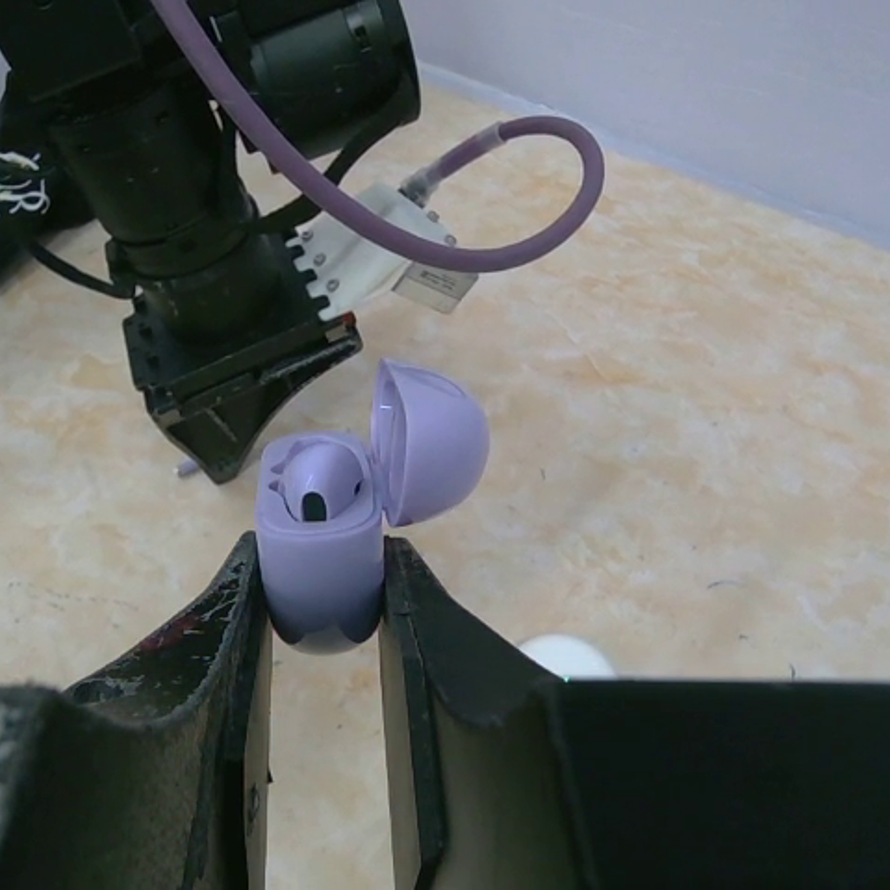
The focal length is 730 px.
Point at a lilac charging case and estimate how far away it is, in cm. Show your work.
Position in the image: (330, 486)
Opposite edges: (271, 610), (435, 375)
Size in the image = √((435 - 271)² + (610 - 375)²) = 287 px
Real size ≈ 4.6 cm
Distance = focal length × real size / size in the image = 730 × 4.6 / 287 = 11.7 cm
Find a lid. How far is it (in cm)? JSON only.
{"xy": [429, 427], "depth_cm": 11.0}
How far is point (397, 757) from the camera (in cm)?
10.9
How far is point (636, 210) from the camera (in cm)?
56.0
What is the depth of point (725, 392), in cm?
43.3
